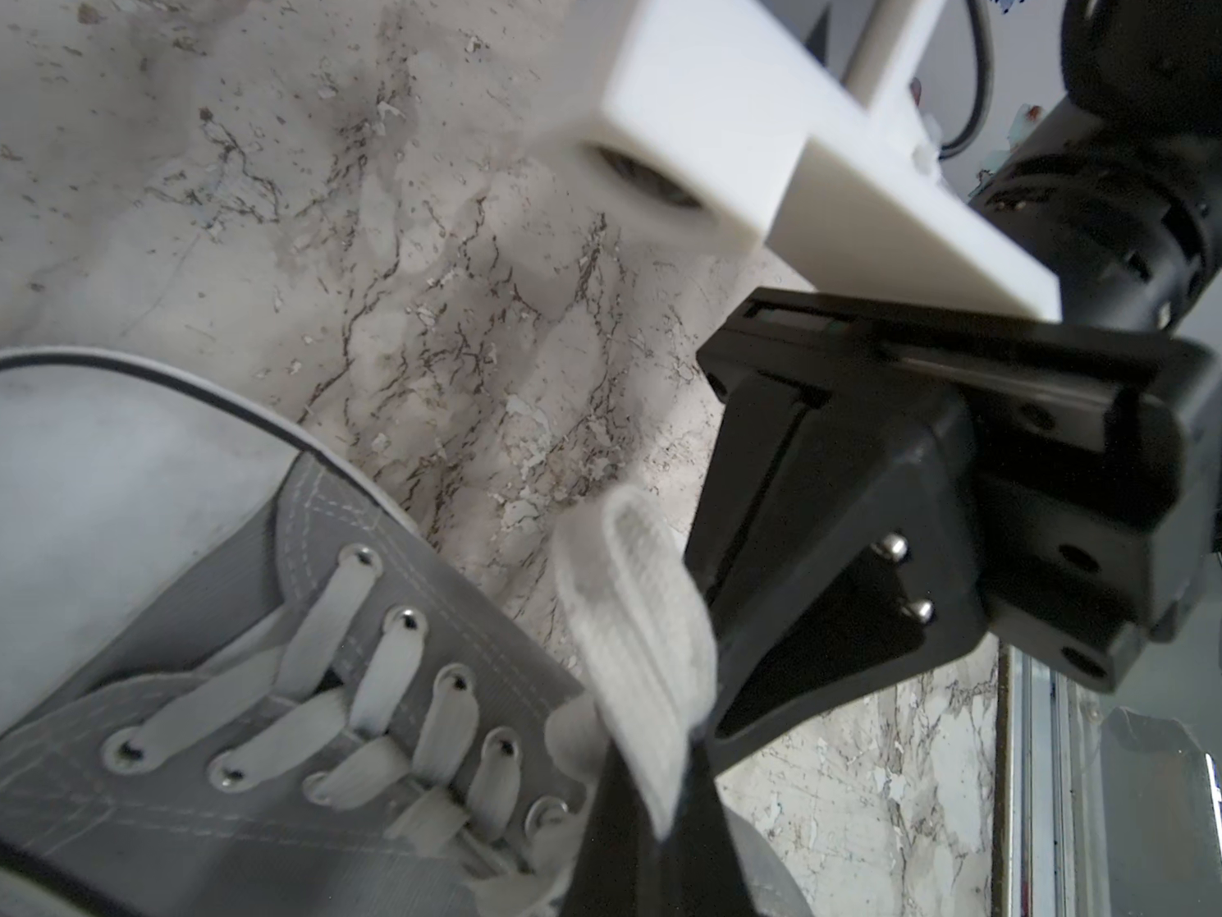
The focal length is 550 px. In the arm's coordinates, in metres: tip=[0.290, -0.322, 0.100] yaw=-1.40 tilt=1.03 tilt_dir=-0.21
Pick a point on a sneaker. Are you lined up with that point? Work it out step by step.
Sneaker: pixel (202, 708)
Going straight down, the gripper lands at: (563, 746)
Error right in the picture: about -0.068 m
Error up in the picture: about 0.007 m
Picture right, in the arm's axes = (cos(yaw), sin(yaw)) = (cos(-1.40), sin(-1.40)) = (0.170, -0.985)
Picture up, in the arm's axes = (-sin(yaw), cos(yaw)) = (0.985, 0.170)
Move = error right * picture right + error up * picture up = -0.068 * (0.170, -0.985) + 0.007 * (0.985, 0.170) = (-0.005, 0.068) m
Goal = tip + move = (0.290, -0.322) + (-0.005, 0.068) = (0.285, -0.254) m
Length of the move = sqrt((-0.005)^2 + 0.068^2) = 0.068 m
Lined up (within 0.02 m)? 0.068 >= 0.02, so no
